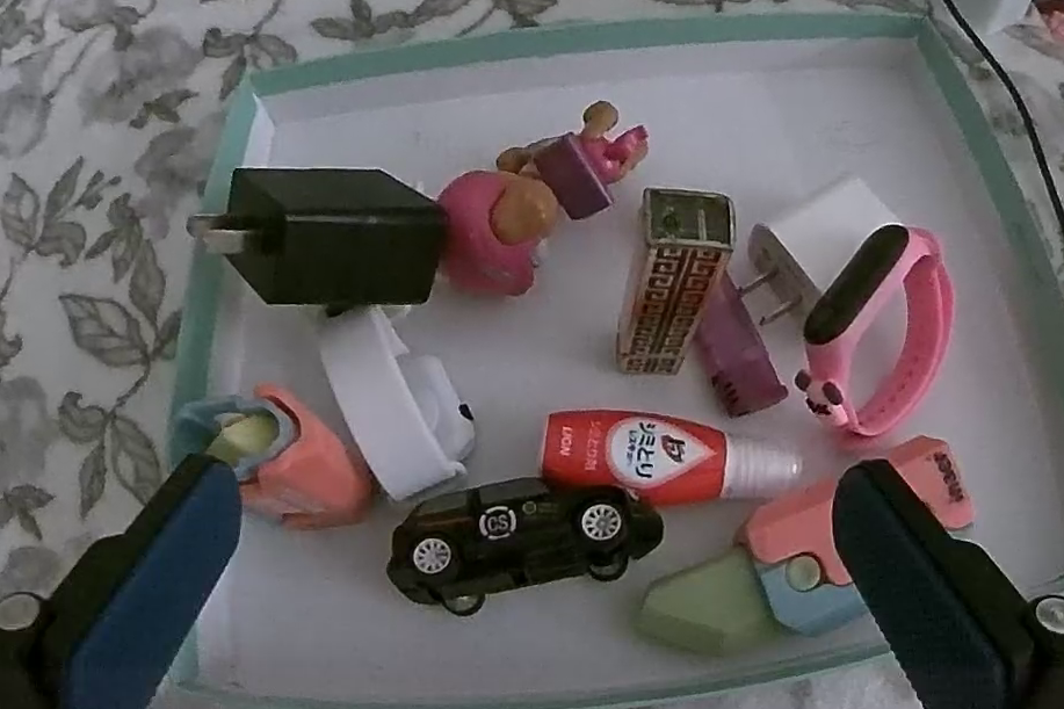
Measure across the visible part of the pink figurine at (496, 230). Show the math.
Actual size ≈ 3.8 cm
Opposite edges: (491, 294), (501, 171)
Apparent size = √((501 - 491)² + (294 - 171)²) = 123 px
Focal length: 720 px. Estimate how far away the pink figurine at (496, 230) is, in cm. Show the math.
Depth = focal length × actual size / apparent size = 720 × 3.8 / 123 = 22.2 cm
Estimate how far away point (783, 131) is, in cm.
26.7
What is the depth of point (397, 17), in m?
0.323
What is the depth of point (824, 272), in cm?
20.6
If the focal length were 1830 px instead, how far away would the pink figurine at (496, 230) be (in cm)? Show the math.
Depth = focal length × actual size / apparent size = 1830 × 3.8 / 123 = 56.5 cm
